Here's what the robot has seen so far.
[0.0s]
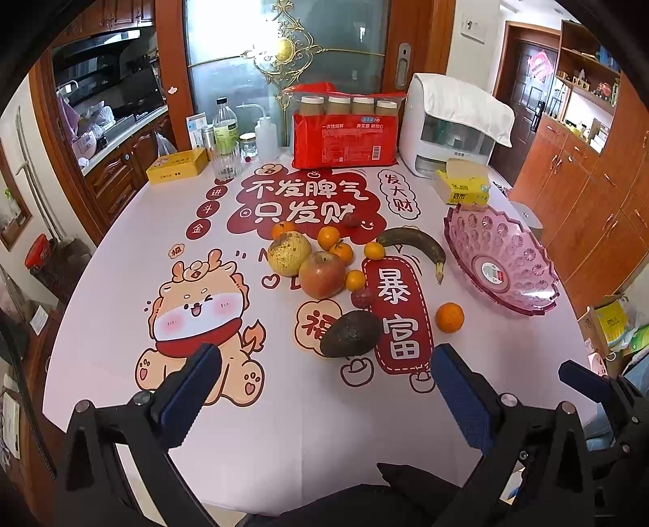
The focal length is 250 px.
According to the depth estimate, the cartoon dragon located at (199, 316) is 34.7 cm from the camera.
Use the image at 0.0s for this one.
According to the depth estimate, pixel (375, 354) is 32.4 cm from the camera.
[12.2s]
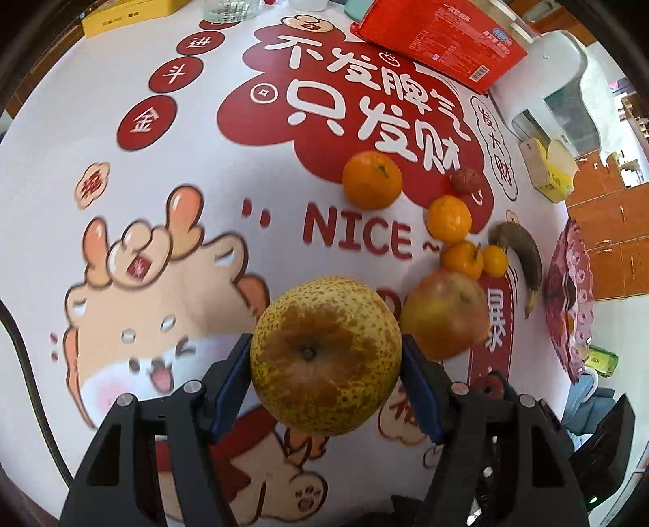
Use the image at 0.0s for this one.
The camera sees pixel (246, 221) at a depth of 48.5 cm.
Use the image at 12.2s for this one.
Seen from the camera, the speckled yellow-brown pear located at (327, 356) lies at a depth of 8.9 cm.
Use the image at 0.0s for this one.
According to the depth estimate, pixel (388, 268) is 41.8 cm from the camera.
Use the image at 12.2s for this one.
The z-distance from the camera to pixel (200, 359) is 13.8 cm.
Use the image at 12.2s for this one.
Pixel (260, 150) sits 16.8 cm from the camera.
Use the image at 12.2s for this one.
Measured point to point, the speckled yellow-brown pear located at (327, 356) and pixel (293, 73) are 25.3 cm apart.
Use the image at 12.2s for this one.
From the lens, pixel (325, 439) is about 15.6 cm away.
